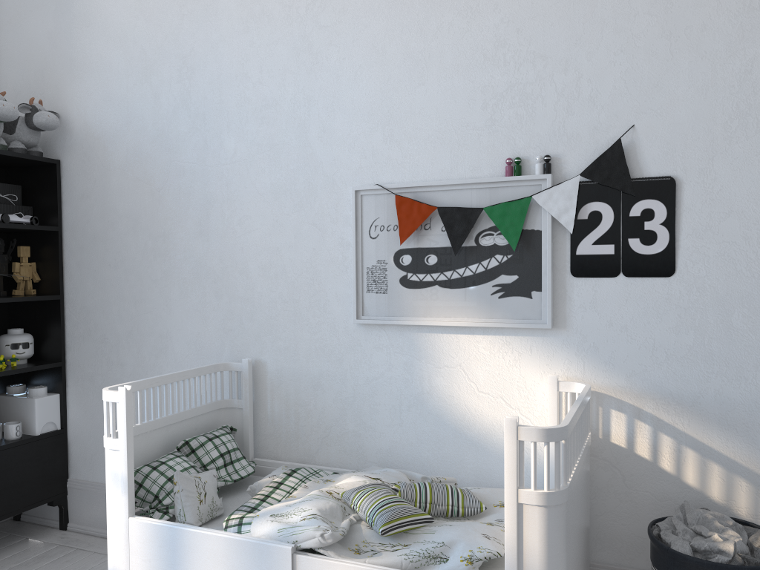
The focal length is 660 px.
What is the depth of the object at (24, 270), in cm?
294.4
